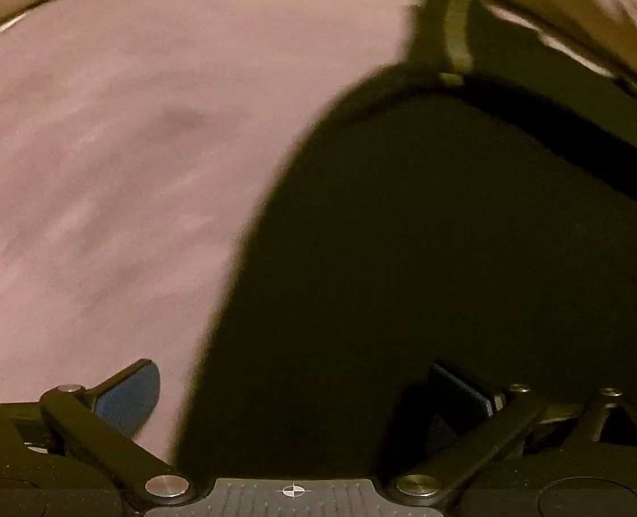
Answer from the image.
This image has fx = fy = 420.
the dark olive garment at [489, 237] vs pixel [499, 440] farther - the dark olive garment at [489, 237]
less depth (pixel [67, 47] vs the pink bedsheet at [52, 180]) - the pink bedsheet at [52, 180]
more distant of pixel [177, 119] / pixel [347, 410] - pixel [177, 119]
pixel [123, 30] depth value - 12 inches
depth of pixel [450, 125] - 10 inches
